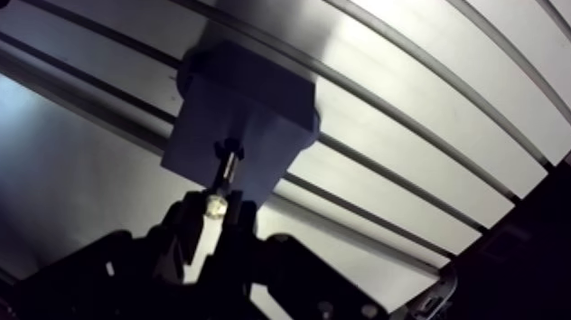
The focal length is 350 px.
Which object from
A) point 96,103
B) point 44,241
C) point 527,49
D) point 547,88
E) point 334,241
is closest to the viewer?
point 527,49

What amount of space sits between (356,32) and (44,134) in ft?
1.00

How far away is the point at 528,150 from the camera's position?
0.876 ft

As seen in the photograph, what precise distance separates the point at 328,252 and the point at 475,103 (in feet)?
0.67

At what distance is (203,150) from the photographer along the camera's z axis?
210 mm

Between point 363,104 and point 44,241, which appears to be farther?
point 44,241

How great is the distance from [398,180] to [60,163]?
0.34m

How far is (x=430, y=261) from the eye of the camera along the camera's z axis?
0.36 metres

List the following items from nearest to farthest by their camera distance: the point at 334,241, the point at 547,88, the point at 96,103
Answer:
1. the point at 547,88
2. the point at 96,103
3. the point at 334,241

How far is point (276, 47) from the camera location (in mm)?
242

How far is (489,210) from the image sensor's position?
12.08 inches

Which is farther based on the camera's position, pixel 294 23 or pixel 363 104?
pixel 363 104

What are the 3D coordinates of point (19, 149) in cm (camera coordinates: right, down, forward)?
(-30.0, -1.4, 30.6)

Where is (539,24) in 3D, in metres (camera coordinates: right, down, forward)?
(0.195, -0.105, 0.197)

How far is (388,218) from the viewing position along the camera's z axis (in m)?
0.32

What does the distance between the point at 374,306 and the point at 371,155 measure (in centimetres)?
20.1

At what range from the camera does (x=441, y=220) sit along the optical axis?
0.32 meters

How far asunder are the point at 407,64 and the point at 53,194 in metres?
0.39

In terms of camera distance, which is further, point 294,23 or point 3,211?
point 3,211

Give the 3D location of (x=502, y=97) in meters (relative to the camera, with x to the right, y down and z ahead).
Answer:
(0.176, -0.052, 0.238)

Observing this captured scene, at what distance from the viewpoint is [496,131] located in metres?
0.26

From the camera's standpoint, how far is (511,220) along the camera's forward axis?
5.339 ft

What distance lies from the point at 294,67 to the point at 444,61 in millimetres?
112
